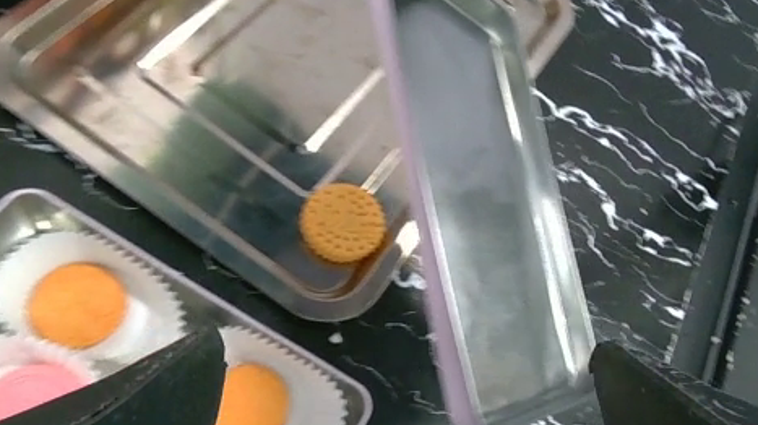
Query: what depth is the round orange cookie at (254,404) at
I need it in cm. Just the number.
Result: 32
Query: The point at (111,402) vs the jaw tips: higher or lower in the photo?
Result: lower
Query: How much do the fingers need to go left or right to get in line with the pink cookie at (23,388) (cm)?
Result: 18 to the left
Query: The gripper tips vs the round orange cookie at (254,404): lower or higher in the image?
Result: higher
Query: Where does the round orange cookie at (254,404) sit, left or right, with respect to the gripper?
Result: left
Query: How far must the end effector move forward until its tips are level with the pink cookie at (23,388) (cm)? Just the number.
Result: 6
